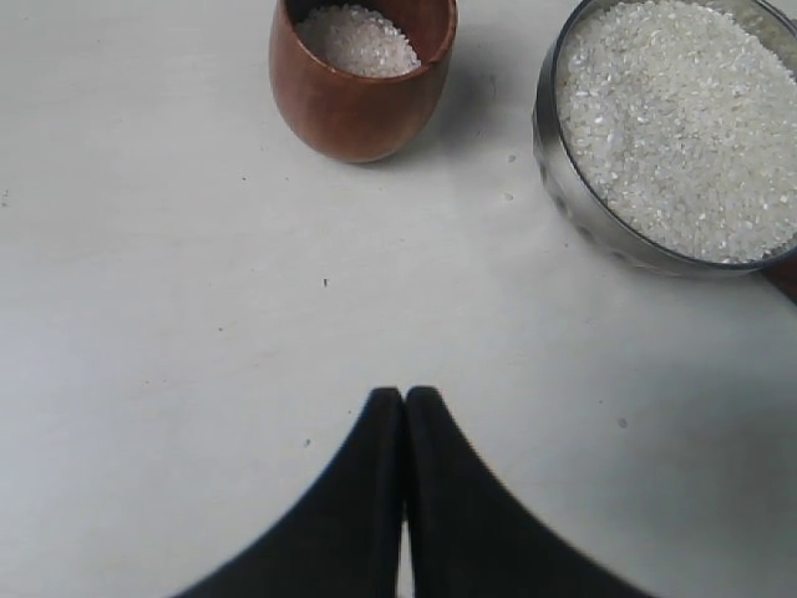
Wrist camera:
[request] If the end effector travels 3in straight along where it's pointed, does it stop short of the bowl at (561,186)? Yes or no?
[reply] Yes.
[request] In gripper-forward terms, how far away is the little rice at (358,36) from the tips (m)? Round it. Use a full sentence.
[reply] In the gripper's forward direction, the gap from the tips to the little rice at (358,36) measures 0.19m.
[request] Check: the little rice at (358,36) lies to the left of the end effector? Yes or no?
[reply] Yes.
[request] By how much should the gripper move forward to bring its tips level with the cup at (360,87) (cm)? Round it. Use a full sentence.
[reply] To be level with the cup at (360,87), the gripper must still advance 13cm.
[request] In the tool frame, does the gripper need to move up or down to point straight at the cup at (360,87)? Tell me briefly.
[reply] The gripper should go up.
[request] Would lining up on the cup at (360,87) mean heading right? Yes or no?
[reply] No.
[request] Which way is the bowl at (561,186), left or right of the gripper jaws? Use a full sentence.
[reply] Horizontally, the bowl at (561,186) is offset from the gripper to the right.
